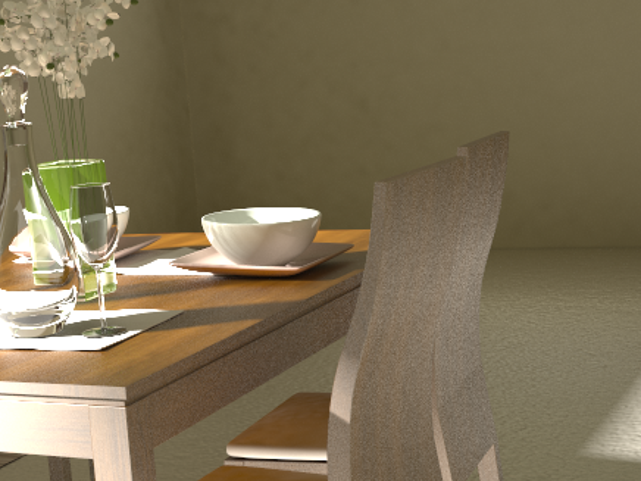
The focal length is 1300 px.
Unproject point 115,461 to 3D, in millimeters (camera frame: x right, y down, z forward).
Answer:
(-270, 291, 1707)

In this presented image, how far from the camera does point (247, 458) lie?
2525 mm

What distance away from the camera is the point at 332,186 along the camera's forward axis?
8.09m

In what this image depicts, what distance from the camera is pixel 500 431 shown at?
4121 mm

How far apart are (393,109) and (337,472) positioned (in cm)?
611

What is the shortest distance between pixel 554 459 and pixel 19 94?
7.60 ft

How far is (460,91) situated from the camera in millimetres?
7694

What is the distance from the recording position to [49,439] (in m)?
1.75

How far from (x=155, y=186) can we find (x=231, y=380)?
20.0 feet

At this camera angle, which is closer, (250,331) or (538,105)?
(250,331)

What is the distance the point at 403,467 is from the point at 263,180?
627cm

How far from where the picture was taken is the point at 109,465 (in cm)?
171

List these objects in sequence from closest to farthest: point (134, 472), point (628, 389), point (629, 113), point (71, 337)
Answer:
point (134, 472) < point (71, 337) < point (628, 389) < point (629, 113)

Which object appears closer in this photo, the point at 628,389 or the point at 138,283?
the point at 138,283

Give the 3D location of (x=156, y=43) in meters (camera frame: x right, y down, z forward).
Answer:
(-1.02, -1.23, 8.03)

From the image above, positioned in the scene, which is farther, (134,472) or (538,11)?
(538,11)

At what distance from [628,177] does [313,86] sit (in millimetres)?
1944

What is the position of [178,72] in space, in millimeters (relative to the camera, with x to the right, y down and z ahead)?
(-908, -1073, 8280)

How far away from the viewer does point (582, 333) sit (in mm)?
5413

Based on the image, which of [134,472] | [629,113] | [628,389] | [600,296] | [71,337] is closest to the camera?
[134,472]

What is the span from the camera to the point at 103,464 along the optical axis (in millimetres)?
1716

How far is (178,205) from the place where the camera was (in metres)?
8.26

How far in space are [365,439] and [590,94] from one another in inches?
228
